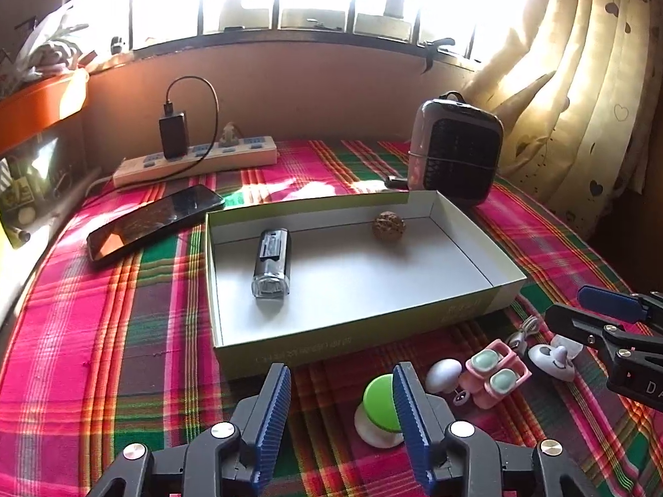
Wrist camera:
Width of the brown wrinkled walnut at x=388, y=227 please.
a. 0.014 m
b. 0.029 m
b
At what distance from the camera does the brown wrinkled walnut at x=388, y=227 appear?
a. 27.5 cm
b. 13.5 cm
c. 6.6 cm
a
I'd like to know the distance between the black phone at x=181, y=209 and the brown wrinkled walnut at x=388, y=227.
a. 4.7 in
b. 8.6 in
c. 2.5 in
b
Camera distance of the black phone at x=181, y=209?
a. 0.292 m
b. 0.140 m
a
